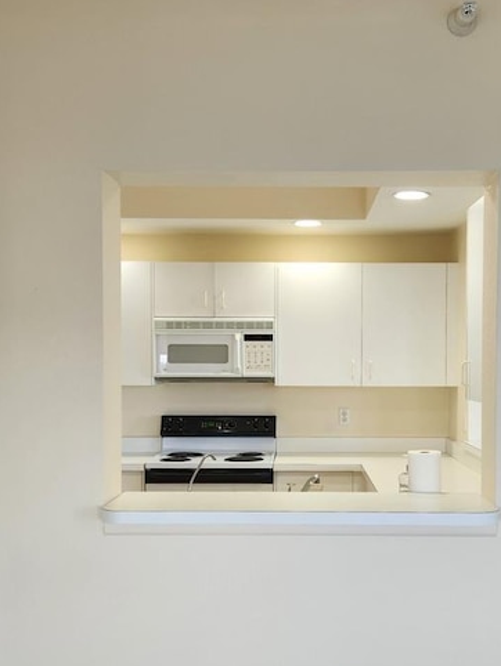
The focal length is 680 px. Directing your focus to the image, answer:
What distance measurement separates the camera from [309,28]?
222cm

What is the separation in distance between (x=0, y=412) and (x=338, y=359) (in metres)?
2.49

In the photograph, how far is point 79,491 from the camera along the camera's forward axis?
218 centimetres

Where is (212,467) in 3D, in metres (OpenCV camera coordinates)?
(-0.23, 0.85, 4.22)

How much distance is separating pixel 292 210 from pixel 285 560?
2.30 metres

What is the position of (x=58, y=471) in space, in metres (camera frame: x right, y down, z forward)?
(-0.61, 0.45, 2.19)

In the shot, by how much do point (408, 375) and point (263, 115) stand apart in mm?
2437

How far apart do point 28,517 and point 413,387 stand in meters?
2.96

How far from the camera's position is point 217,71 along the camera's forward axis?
224cm

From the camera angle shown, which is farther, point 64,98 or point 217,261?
point 217,261

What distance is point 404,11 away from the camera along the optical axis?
7.20ft

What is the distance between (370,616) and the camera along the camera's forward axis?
2.09 meters

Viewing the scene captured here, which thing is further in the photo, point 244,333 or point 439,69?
point 244,333

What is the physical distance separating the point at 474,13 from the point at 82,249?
1.39m

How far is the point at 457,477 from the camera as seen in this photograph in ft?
11.3

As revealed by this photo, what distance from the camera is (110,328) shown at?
2288mm

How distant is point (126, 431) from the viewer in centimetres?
473

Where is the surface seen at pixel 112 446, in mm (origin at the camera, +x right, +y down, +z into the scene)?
(-455, 383, 2277)

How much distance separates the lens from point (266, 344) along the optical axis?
14.2 ft

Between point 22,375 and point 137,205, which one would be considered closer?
point 22,375

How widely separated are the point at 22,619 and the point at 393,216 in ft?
8.95
